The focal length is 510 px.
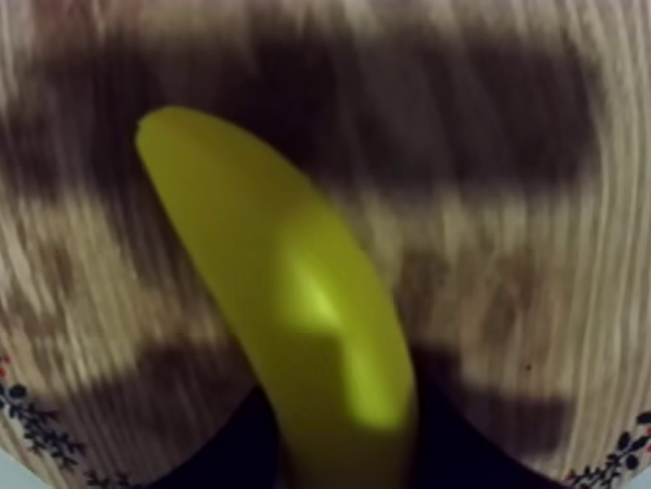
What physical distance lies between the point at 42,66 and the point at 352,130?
8.3cm

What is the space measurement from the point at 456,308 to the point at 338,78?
6.8 centimetres

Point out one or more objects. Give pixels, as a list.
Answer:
- banana [283, 299]

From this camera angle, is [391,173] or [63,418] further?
[63,418]

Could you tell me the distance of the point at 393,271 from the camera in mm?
130

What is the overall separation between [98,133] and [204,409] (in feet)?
0.289

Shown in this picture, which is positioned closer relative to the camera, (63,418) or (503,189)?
(503,189)

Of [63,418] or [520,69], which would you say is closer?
[520,69]

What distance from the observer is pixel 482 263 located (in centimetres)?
12.8

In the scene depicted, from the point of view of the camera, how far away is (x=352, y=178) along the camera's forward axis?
121 mm

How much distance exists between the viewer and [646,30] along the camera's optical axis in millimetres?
102

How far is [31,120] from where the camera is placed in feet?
0.381

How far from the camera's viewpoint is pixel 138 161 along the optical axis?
0.121m

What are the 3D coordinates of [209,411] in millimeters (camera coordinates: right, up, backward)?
(-36, -52, -148)

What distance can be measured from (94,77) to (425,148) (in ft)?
0.278

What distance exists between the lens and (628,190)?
119mm

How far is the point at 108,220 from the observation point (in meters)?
0.126

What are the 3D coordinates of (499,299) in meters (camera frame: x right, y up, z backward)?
(0.048, -0.015, -0.132)
